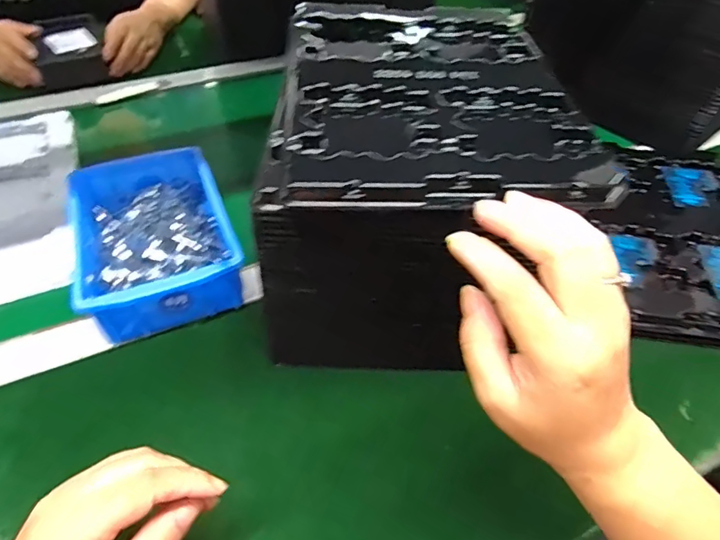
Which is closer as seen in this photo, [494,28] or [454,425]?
[454,425]

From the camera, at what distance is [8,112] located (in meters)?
0.691

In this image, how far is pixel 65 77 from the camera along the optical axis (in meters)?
0.724

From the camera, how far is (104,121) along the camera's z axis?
1026 millimetres

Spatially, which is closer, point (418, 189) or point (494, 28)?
point (418, 189)

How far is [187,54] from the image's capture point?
2.751 feet

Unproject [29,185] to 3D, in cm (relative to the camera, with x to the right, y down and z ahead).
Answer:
(-38.8, -10.0, 56.9)

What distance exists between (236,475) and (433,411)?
0.156m

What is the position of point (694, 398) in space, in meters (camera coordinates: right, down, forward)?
(0.275, 0.106, 0.396)

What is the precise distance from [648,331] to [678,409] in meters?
0.073

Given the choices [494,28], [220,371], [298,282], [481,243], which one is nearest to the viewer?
[481,243]

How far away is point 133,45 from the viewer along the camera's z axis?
0.754m

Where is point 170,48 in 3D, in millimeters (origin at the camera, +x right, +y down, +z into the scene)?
(-333, -390, 854)

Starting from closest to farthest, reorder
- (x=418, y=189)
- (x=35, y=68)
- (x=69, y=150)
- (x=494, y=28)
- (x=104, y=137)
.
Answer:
(x=418, y=189) < (x=494, y=28) < (x=69, y=150) < (x=35, y=68) < (x=104, y=137)

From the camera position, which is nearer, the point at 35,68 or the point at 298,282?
the point at 298,282

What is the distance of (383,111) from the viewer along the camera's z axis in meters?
0.368

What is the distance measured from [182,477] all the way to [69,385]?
214mm

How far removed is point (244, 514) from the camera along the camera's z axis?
33.6 centimetres

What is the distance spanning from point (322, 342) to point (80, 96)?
0.606 m

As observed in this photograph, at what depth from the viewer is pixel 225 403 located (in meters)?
0.396

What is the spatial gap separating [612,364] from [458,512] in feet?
0.612

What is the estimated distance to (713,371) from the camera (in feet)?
1.337

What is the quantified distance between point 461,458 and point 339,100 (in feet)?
0.920
